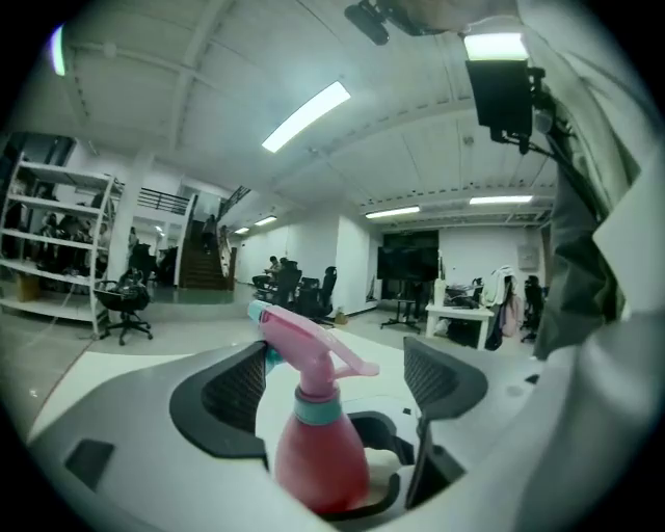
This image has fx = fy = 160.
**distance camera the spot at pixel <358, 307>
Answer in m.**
Approximately 3.75 m

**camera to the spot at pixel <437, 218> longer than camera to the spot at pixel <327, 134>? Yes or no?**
Yes

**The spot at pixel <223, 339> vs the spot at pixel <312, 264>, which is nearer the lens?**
The spot at pixel <223, 339>

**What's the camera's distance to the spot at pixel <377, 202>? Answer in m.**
Approximately 3.45 m

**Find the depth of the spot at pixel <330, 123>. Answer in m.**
Approximately 1.55 m

